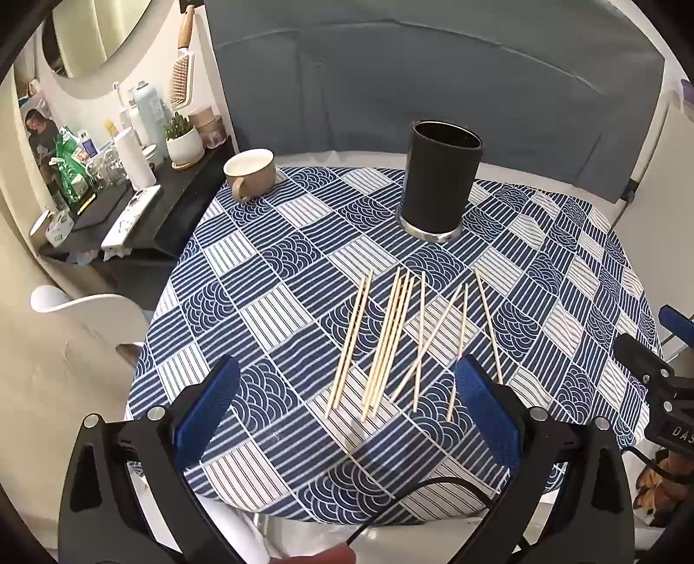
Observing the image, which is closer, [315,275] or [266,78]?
[315,275]

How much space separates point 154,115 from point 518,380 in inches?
33.89

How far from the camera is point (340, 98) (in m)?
0.46

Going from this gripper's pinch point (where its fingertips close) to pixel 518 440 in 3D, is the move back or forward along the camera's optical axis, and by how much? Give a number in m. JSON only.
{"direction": "back", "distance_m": 0.074}

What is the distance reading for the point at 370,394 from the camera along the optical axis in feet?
0.90

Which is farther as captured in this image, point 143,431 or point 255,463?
point 255,463

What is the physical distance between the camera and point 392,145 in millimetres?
547

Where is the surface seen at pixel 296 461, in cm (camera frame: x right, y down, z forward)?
(-5.1, 18.6, 23.2)

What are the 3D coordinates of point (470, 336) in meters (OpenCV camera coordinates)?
(0.159, 0.068, 0.310)

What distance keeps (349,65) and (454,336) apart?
517 millimetres

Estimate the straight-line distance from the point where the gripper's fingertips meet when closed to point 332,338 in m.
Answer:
0.19

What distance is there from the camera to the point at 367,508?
0.656 ft

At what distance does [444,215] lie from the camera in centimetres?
37.0

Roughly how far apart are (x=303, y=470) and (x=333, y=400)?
8.6 centimetres

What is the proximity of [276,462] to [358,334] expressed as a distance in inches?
7.02

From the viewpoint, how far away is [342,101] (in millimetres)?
466

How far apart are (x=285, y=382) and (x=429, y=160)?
1.068 feet

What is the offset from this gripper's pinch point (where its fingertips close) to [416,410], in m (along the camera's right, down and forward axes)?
(0.078, 0.104, 0.132)

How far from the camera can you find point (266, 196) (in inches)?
19.04

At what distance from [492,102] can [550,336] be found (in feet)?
1.57

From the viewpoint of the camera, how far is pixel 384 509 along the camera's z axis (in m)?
0.20

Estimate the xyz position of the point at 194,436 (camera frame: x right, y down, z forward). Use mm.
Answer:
(-48, 49, 65)

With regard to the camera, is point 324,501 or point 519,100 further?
point 519,100

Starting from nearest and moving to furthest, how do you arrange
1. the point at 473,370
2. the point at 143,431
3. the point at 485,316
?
1. the point at 143,431
2. the point at 473,370
3. the point at 485,316

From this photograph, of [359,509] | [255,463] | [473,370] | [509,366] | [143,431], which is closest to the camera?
[143,431]

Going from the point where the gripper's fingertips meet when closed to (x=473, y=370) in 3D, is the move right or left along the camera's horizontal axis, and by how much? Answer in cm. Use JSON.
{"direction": "right", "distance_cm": 5.1}

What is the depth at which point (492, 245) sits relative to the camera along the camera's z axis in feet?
1.32
